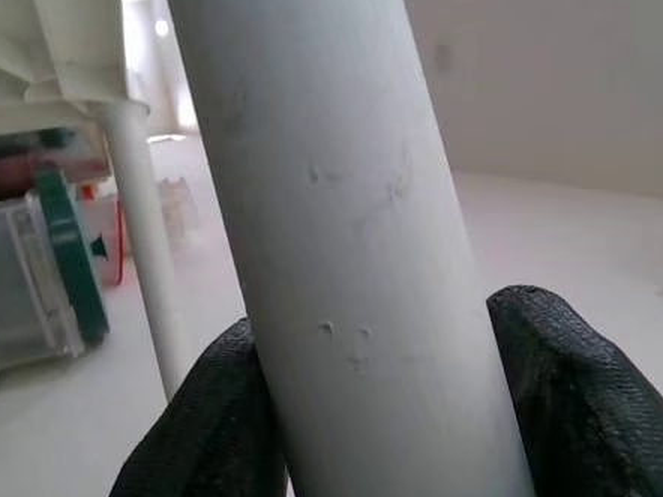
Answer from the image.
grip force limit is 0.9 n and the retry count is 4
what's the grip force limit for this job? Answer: the grip force limit is 0.9 n.
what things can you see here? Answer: white poles, black gripper fingers, containers, a pale wall
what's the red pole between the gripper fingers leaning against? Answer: the pole between the fingers is white, not red, and i can't see it leaning on anything.
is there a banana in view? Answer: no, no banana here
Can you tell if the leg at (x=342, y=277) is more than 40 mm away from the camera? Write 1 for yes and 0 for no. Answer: 1
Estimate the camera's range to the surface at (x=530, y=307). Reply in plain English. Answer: The surface at (x=530, y=307) sits about 79 mm away.
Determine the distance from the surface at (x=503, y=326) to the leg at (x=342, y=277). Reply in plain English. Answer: Somewhere around 27 mm.
